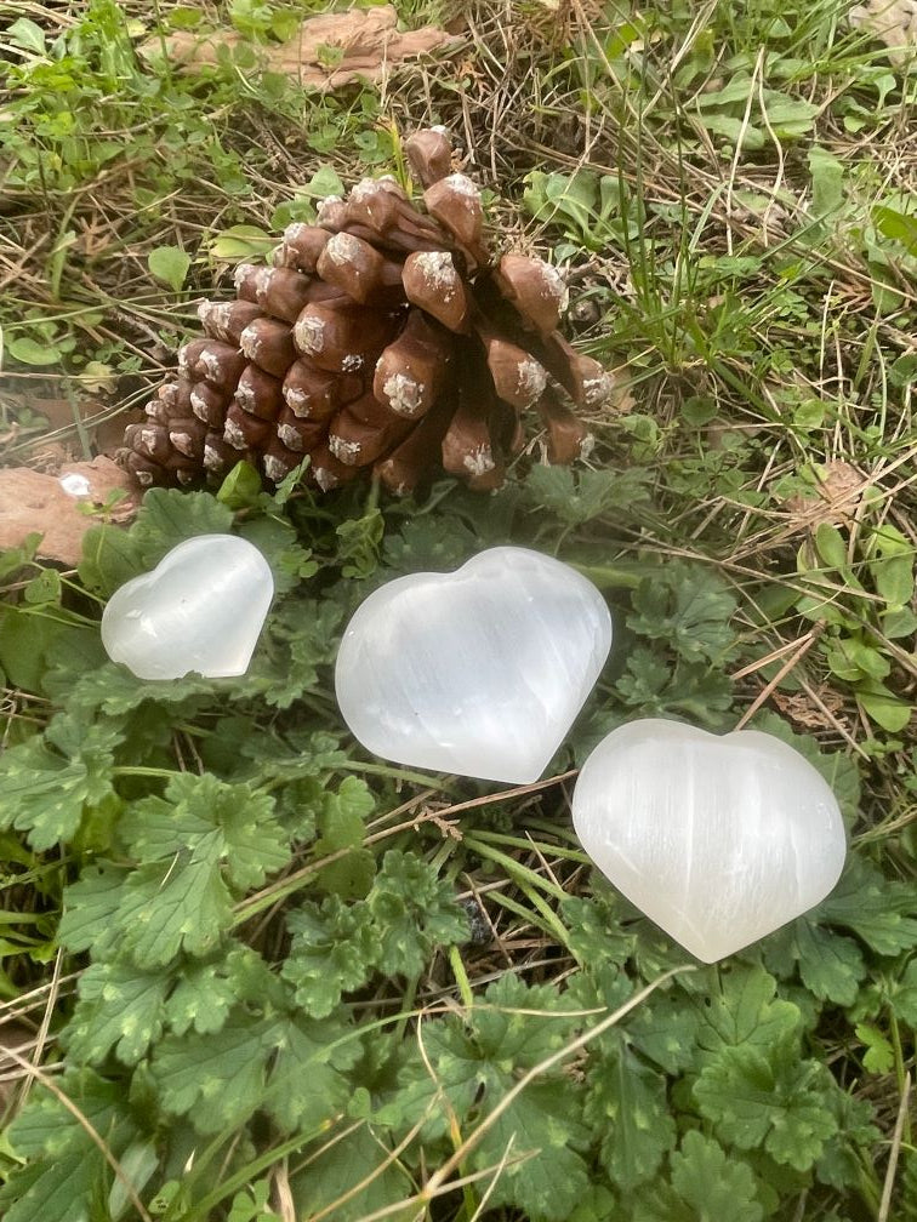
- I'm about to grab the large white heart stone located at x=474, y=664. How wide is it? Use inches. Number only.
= 2.4
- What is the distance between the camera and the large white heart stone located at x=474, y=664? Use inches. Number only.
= 10.7
